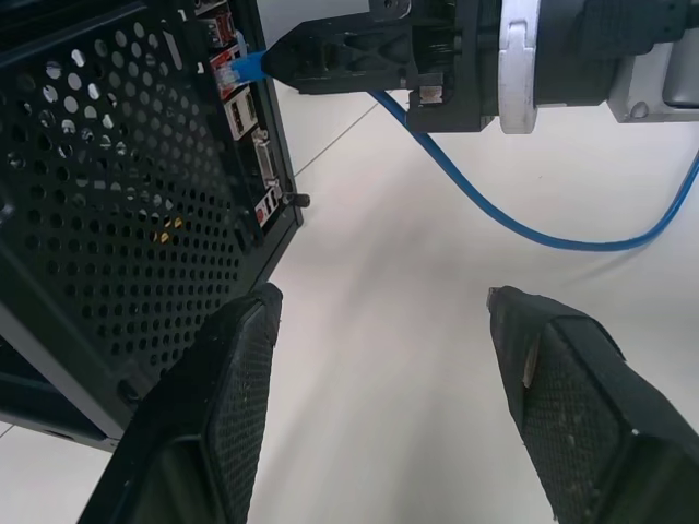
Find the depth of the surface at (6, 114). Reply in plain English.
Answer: That's 11.4 centimeters.
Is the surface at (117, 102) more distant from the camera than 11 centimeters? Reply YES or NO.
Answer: YES.
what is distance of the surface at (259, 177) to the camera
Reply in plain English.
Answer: Looks like 24.8 centimeters.
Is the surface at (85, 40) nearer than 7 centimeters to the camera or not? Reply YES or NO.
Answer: NO.
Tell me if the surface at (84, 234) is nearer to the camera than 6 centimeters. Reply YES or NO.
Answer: NO.
